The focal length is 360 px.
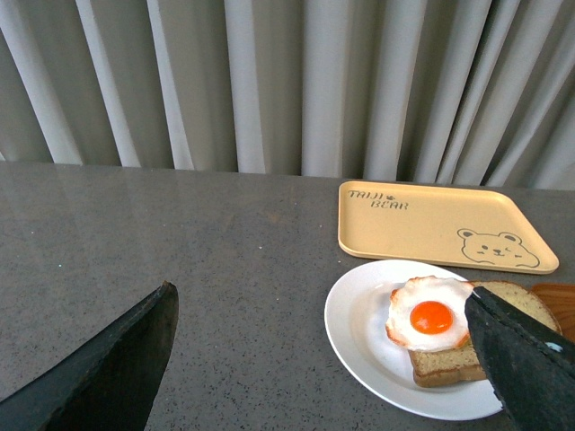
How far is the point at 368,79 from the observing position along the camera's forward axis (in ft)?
2.083

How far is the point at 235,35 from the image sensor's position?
1.895ft

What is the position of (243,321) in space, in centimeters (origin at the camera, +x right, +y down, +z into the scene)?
(-4.9, 11.5, 40.5)

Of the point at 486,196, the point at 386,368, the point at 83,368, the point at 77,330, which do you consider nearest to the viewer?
the point at 83,368

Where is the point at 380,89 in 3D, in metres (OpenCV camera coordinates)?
(0.161, -0.226, 0.617)

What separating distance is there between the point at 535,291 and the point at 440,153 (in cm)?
31.5

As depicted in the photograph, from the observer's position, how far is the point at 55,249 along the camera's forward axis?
0.523 metres

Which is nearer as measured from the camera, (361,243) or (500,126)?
(361,243)

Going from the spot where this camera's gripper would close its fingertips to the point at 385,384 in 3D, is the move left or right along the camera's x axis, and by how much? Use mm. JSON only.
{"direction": "right", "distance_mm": 80}

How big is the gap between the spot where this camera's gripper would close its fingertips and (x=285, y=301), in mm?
341

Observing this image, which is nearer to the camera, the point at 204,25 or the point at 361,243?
the point at 361,243

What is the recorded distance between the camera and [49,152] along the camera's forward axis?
0.788m

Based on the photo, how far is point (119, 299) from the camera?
0.436 metres

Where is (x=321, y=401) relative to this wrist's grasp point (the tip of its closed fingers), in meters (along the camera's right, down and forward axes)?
(0.022, 0.145, 0.224)

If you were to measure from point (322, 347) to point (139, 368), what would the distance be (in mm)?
323

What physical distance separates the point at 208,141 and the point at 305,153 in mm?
199

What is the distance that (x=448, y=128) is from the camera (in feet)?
2.108

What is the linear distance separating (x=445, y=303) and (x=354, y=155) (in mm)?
418

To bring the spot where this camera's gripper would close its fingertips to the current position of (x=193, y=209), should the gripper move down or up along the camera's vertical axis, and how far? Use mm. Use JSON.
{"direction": "up", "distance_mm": 40}

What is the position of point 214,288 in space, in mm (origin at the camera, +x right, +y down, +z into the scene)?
(-92, 86, 452)

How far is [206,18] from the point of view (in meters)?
0.598

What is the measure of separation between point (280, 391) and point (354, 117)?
1.656ft

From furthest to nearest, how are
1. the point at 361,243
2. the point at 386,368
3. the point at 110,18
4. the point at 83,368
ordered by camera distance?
1. the point at 110,18
2. the point at 361,243
3. the point at 386,368
4. the point at 83,368

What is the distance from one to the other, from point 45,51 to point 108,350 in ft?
2.540

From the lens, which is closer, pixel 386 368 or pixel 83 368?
pixel 83 368

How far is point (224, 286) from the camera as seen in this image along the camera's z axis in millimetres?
455

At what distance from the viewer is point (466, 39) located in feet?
1.801
